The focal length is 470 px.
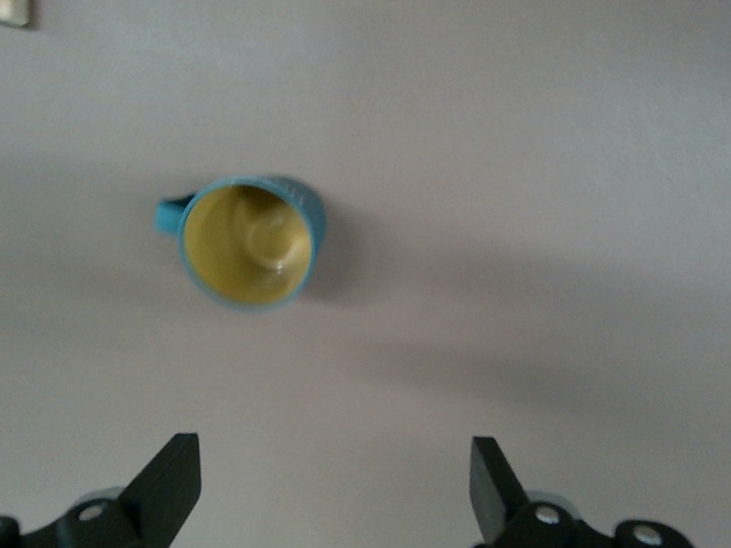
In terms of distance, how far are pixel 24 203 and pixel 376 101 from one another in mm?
294

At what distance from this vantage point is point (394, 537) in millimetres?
452

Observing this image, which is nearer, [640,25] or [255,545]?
[640,25]

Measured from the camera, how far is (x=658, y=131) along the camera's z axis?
348 millimetres

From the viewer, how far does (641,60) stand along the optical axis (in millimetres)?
336

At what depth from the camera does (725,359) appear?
395 millimetres

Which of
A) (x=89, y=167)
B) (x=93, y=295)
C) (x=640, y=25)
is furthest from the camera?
(x=93, y=295)

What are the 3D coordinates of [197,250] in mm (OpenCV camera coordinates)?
(-108, -15, 300)

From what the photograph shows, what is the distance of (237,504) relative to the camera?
0.445 metres

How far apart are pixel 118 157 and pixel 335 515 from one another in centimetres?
37.4

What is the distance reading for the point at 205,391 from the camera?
415 millimetres

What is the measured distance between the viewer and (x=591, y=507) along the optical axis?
43.7 centimetres

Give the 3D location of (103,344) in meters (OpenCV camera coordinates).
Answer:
(-0.229, 0.062, 0.406)

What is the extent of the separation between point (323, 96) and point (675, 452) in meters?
0.441

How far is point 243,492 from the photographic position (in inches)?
17.40

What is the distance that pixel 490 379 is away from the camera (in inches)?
15.95

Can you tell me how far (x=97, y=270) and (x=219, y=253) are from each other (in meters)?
0.131

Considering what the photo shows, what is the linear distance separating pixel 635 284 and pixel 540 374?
0.356 ft

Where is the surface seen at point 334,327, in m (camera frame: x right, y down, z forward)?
(-0.026, 0.046, 0.397)

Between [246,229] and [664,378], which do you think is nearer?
[246,229]

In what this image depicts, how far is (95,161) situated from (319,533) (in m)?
0.392

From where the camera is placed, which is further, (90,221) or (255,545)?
(255,545)

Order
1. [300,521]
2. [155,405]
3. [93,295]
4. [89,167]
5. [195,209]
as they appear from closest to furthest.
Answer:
[195,209]
[89,167]
[93,295]
[155,405]
[300,521]
